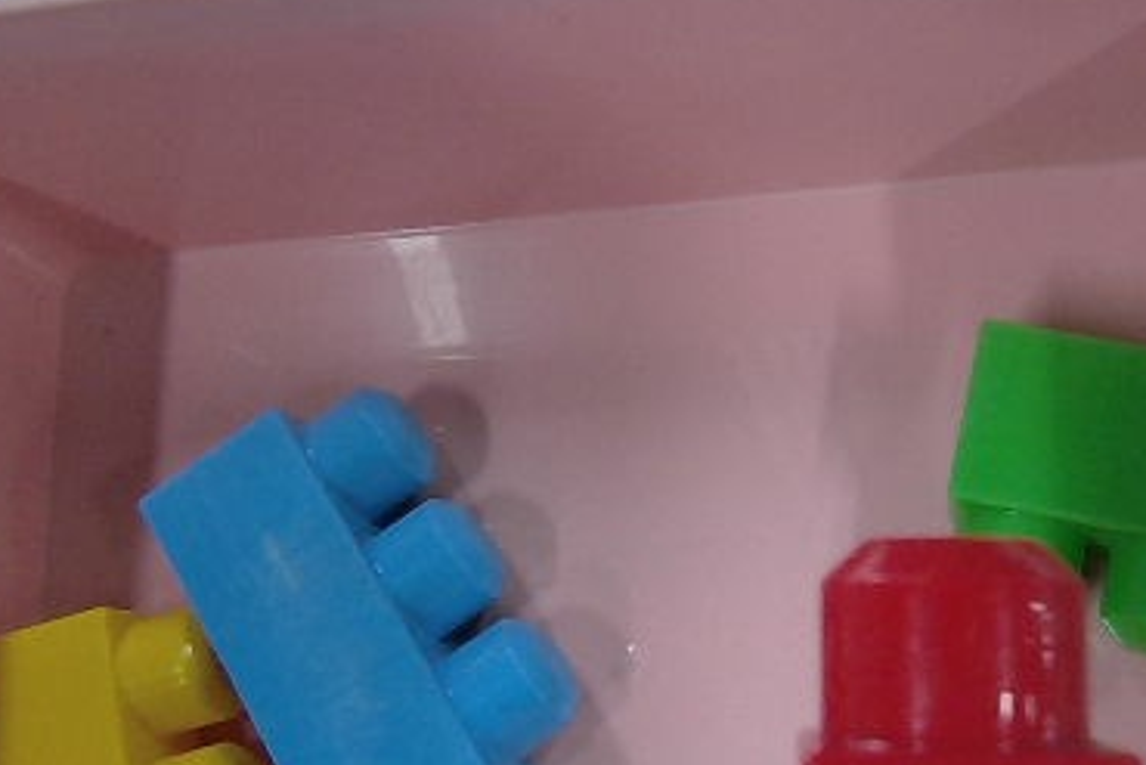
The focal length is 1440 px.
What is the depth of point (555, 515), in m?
0.334
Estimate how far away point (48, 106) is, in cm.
30.2
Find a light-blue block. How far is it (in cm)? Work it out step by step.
Pixel: (332, 590)
Edge pixels: (243, 696), (491, 543)
Size in pixels = √((491 − 243)² + (696 − 543)²) = 291 px
True size ≈ 6.0 cm
Distance from the camera = focal length × true size / size in pixels = 1440 × 6.0 / 291 = 29.7 cm
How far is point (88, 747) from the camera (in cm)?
31.0
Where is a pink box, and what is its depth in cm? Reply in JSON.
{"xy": [670, 196], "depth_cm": 34.3}
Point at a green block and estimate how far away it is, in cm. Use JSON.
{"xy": [1144, 456], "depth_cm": 28.1}
